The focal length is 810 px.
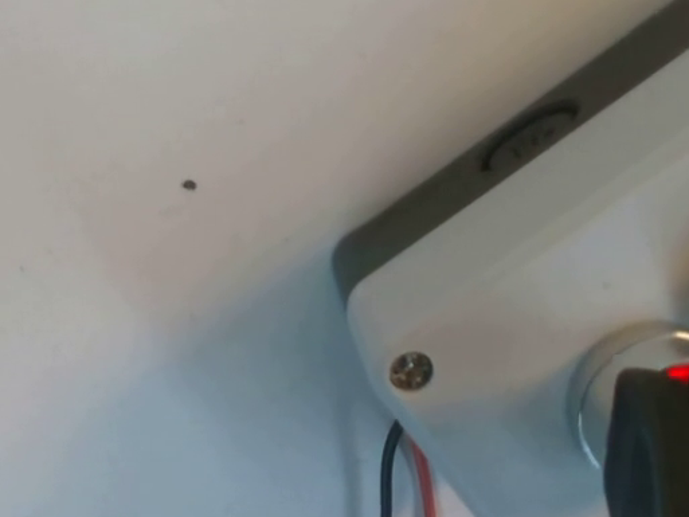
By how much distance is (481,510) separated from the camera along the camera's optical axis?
0.14 metres

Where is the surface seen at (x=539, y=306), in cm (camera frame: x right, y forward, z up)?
(3.2, 13.1, -0.8)

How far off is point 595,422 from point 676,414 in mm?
35

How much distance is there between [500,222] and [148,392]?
0.349ft

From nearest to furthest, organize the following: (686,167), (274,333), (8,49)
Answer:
(686,167) < (8,49) < (274,333)

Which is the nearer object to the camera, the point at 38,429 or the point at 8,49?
the point at 8,49

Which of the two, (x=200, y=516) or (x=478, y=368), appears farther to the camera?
(x=200, y=516)

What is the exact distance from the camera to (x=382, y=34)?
185 millimetres

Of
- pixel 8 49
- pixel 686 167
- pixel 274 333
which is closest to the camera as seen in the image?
pixel 686 167

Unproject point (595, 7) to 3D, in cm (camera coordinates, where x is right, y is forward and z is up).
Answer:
(5.8, 18.7, 5.8)

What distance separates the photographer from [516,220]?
134mm

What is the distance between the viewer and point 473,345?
13.2 cm

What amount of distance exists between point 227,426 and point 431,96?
3.75 inches

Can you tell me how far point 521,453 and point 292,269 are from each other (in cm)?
7.9

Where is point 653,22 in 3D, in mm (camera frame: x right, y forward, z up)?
(72, 188, 55)

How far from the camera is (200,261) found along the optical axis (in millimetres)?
195

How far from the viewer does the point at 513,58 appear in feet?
0.62

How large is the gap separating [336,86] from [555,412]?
9.1cm

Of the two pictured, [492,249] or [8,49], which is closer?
[492,249]

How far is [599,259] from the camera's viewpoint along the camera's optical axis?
0.13 meters

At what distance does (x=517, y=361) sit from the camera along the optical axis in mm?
133

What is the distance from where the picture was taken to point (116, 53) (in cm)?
18.2
